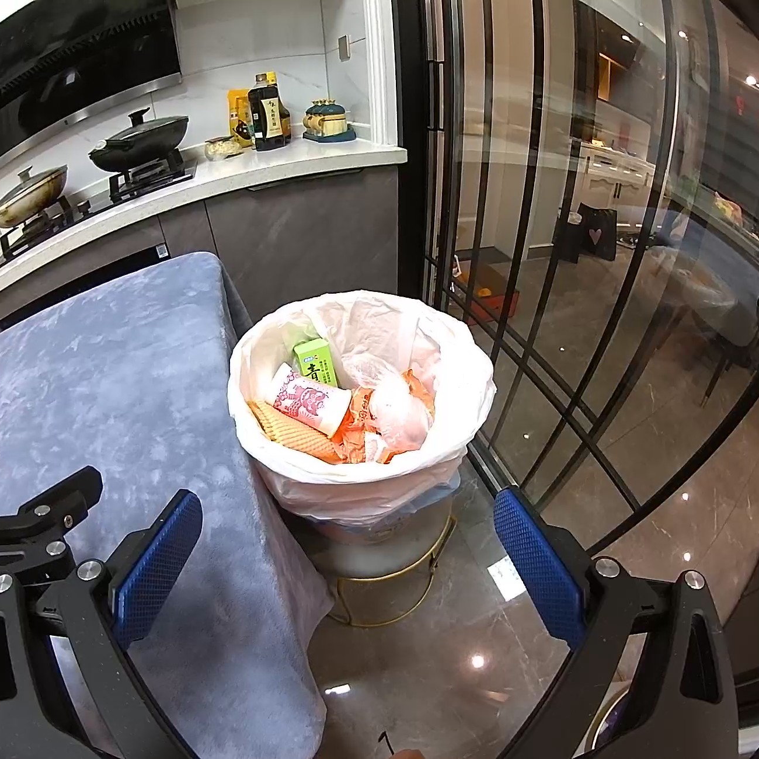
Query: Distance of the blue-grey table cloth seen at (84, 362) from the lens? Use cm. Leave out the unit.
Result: 37.2
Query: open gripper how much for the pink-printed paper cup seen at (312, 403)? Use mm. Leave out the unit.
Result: 46
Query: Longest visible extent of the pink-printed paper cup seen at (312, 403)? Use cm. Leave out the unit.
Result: 8.6
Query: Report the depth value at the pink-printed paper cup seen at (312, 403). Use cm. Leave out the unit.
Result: 38.1
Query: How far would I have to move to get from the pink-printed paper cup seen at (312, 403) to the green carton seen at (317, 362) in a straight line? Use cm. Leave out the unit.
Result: 7.2
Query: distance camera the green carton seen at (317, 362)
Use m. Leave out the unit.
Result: 0.435
